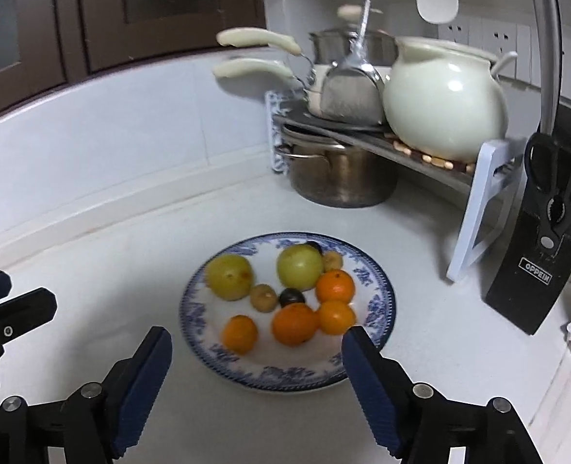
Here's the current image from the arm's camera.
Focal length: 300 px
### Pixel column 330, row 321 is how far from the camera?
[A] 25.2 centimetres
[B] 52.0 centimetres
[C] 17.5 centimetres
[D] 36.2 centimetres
A

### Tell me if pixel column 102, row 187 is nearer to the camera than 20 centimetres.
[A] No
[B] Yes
A

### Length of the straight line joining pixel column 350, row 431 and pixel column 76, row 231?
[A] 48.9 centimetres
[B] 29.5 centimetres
A

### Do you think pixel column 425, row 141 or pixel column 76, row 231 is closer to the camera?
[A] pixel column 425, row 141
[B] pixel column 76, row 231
A

